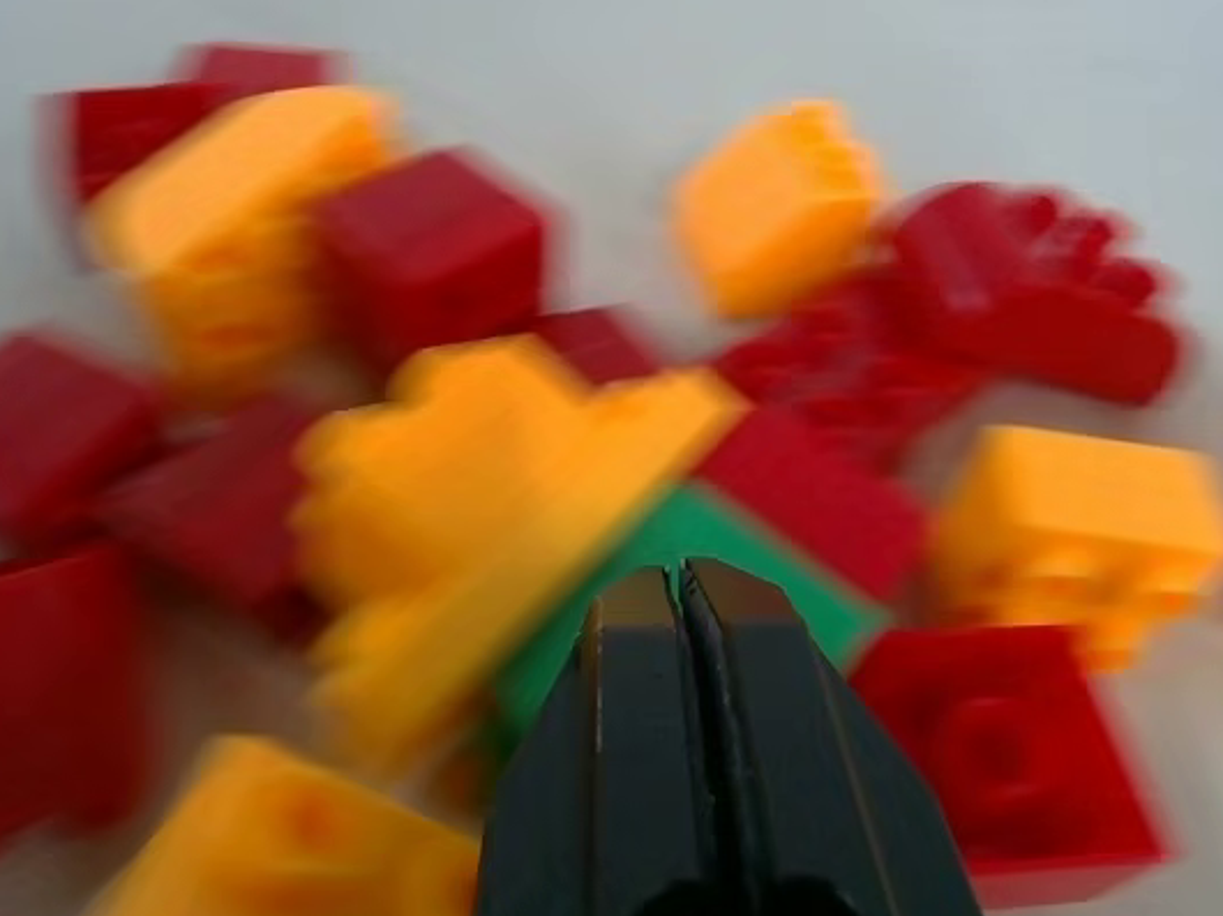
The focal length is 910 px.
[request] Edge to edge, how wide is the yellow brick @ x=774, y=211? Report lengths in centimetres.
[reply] 3.8 cm.
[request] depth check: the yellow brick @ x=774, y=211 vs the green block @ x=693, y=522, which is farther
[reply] The yellow brick.
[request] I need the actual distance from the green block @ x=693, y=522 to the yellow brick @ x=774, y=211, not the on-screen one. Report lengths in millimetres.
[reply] 76 mm.
